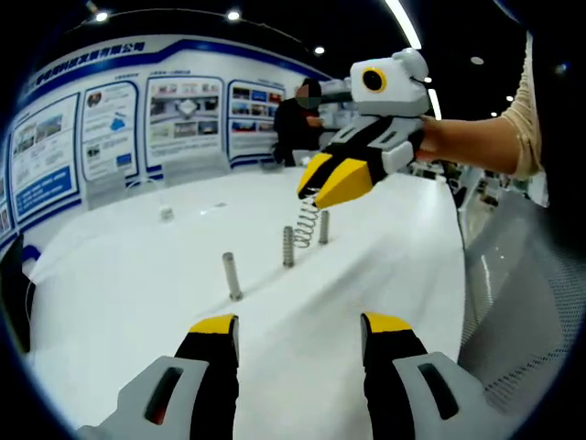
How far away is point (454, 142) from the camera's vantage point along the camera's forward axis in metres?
0.16

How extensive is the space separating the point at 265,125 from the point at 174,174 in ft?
6.26

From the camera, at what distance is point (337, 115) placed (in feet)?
8.28

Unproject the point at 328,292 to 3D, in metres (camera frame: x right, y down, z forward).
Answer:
(0.038, 0.081, 0.221)

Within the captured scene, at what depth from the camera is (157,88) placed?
1.25 metres

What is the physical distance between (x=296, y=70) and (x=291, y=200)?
3.09 meters

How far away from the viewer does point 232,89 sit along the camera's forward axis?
6.207 feet

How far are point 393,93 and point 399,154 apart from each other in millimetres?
67

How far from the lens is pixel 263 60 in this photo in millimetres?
1998

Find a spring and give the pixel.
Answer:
[307,224]

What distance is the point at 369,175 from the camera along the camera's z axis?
13.8cm

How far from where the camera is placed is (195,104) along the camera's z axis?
165.8cm

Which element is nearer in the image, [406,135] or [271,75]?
[406,135]

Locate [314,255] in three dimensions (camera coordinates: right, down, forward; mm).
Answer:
(28, 47, 300)

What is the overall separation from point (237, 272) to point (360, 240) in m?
0.22

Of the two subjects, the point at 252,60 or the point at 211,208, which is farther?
the point at 252,60

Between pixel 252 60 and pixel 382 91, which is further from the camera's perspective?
pixel 252 60

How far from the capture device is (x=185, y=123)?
5.450 ft
